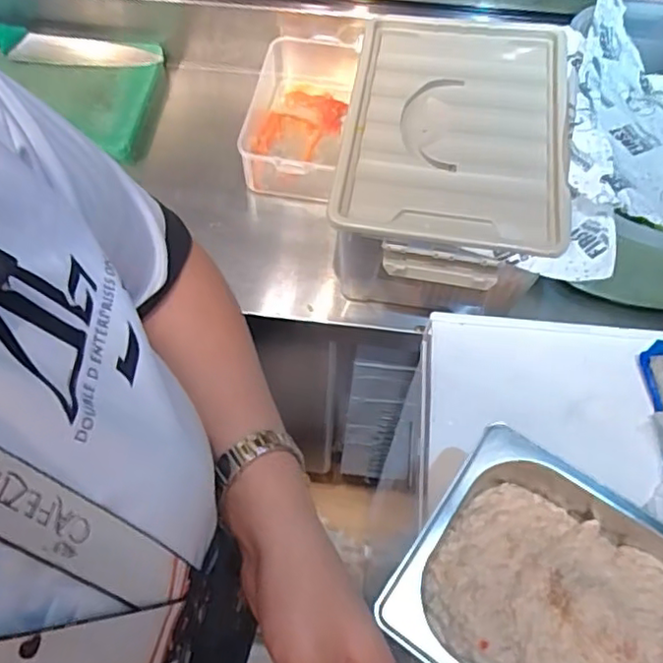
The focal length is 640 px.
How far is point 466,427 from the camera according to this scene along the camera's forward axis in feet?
1.992

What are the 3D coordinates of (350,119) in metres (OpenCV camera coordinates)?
(0.020, -0.221, 0.660)

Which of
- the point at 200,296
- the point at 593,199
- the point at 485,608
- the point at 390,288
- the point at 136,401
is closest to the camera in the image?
the point at 136,401

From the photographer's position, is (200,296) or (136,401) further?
(200,296)

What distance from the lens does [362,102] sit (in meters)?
0.662

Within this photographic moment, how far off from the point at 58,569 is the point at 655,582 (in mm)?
421

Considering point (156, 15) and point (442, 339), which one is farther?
point (156, 15)

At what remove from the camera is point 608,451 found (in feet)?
1.914

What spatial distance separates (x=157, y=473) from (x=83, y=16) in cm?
82.5

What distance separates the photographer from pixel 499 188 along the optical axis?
2.008ft

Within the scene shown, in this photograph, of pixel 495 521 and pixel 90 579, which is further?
pixel 495 521

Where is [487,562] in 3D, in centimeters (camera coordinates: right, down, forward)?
(11.2, 16.5, 46.1)

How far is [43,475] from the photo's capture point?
0.216 m

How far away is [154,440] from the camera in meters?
0.261

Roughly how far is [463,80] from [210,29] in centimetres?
36.5

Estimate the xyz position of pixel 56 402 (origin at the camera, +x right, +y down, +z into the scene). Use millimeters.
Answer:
(-98, 25, 225)

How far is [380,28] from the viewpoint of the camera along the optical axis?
0.709 meters

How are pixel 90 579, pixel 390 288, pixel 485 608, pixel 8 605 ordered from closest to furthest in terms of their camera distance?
pixel 8 605 < pixel 90 579 < pixel 485 608 < pixel 390 288

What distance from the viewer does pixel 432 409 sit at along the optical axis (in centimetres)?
61.6

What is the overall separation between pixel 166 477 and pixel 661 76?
0.800 meters

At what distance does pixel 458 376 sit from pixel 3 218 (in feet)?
1.524

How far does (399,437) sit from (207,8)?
28.68 inches

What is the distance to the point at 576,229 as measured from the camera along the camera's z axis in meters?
0.590
